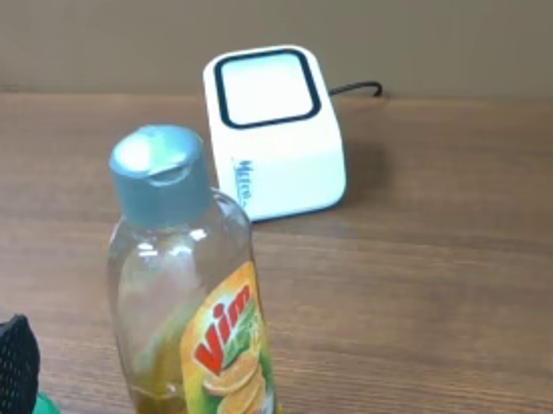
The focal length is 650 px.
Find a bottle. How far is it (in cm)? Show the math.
Position in the image: (181, 260)
Edge pixels: (114, 318), (259, 293)
Size in the image = sqrt((259 - 114)^2 + (318 - 293)^2) = 147 px
Physical size ≈ 5.3 cm
Depth = focal length * physical size / size in the image = 650 * 5.3 / 147 = 23.4 cm
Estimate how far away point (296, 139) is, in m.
0.455
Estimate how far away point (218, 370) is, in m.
0.242
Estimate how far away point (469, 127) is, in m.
0.573
